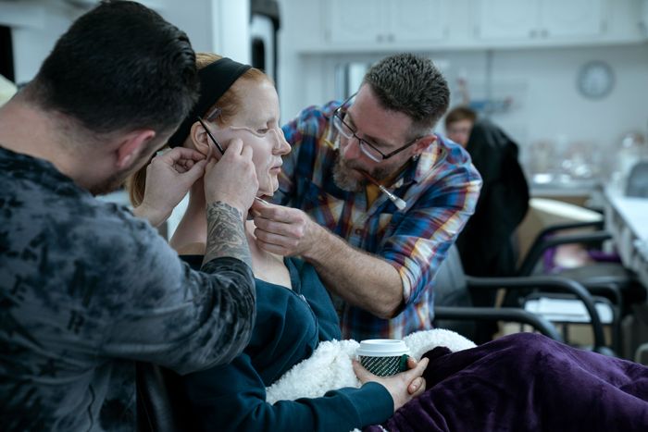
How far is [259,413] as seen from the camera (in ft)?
3.85

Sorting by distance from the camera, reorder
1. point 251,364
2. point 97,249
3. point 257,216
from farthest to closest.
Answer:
point 257,216, point 251,364, point 97,249

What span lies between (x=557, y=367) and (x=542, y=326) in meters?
1.00

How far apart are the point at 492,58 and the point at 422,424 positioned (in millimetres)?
5658

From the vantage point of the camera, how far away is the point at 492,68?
652 cm

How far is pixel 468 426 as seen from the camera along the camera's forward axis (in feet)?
4.11

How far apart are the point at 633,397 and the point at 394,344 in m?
0.41

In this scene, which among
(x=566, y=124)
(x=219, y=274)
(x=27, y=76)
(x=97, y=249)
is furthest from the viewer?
(x=566, y=124)

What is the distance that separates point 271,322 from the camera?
50.9 inches

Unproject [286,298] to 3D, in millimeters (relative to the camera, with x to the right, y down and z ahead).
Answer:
(-67, 146, 1337)

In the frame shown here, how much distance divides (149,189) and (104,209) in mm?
462

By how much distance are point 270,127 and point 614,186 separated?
174 inches

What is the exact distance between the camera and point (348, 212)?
6.84 ft

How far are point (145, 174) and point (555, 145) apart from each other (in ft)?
17.9

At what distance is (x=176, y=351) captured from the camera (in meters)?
0.97

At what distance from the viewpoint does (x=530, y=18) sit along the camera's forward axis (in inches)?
241

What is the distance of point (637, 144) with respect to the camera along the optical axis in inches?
239

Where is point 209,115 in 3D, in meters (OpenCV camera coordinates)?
(-0.22, -0.20, 1.47)

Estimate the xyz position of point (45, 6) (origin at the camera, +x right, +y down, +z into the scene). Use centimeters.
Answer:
(-134, -101, 363)

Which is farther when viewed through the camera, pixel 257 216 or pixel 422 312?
pixel 422 312

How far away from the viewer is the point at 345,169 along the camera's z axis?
6.58 ft

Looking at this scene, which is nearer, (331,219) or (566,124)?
(331,219)

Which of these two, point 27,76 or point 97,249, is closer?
point 97,249
